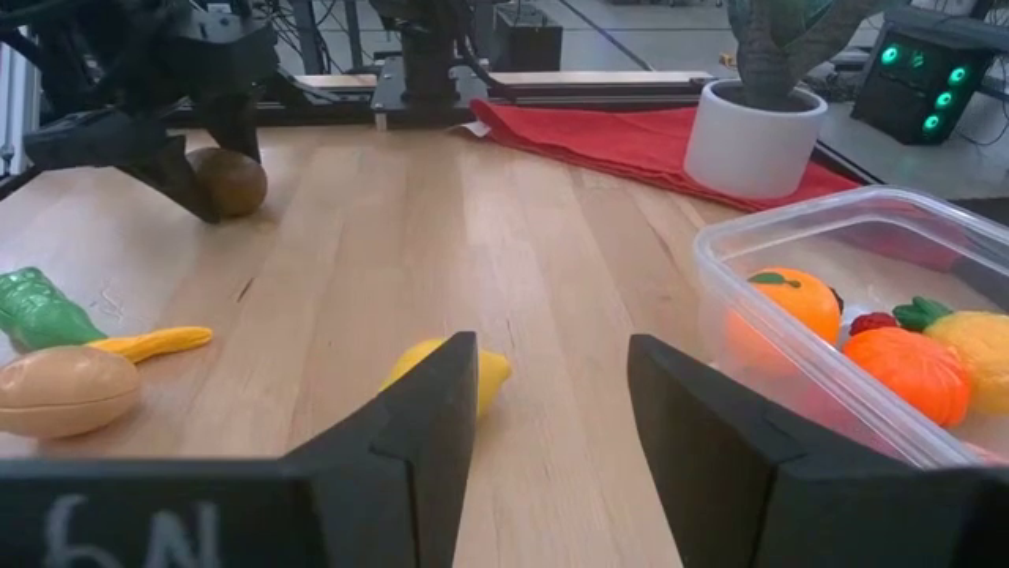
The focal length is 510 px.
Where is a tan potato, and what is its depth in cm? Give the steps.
Position in the image: (68, 385)
Edge pixels: (70, 346), (70, 434)
Size in pixels = 434 - 346 = 88 px
True size ≈ 3.9 cm
Depth = focal length × true size / size in pixels = 510 × 3.9 / 88 = 22.6 cm
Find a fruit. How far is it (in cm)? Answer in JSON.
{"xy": [912, 363], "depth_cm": 23.0}
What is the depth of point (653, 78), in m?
0.658
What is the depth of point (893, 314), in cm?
28.9
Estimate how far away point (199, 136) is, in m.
0.530
